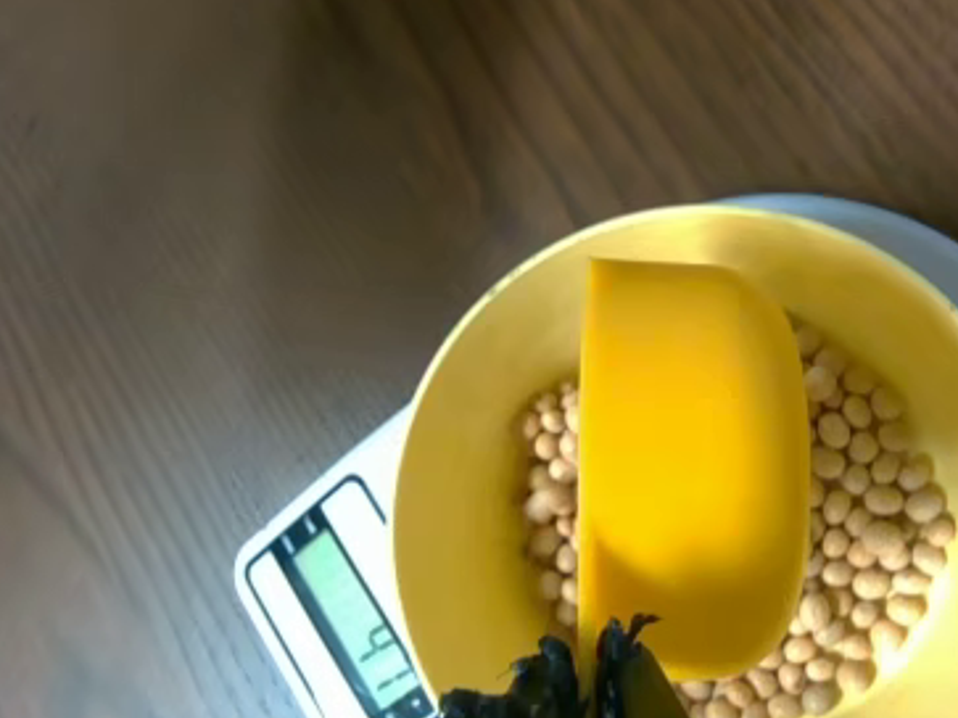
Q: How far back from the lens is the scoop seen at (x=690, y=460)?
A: Approx. 11.8cm.
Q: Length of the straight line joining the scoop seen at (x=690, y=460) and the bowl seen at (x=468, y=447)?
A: Approx. 7.4cm.
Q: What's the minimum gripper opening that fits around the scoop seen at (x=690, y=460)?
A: Approx. 3.4cm.
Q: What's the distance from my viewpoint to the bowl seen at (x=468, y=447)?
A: Approx. 18.2cm.
